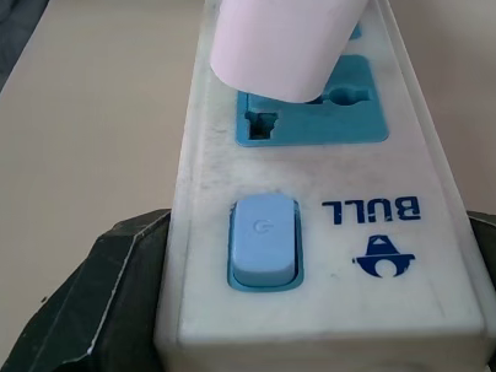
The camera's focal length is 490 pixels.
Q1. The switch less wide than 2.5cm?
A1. Yes.

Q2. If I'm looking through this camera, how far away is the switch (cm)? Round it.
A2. Estimated at 8cm.

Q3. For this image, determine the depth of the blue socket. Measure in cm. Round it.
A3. The blue socket sits about 11cm away.

